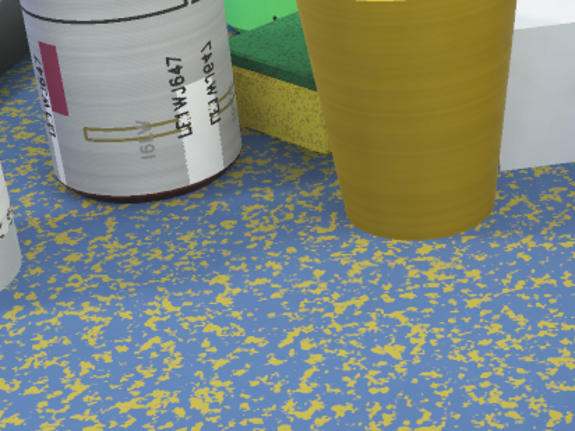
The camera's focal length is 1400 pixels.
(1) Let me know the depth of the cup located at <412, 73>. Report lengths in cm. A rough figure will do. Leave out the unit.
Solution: 40
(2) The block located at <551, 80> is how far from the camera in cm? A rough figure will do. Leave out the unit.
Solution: 45
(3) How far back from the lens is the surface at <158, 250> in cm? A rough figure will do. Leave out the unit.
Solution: 44
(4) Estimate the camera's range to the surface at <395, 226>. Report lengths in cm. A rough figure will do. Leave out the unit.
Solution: 43
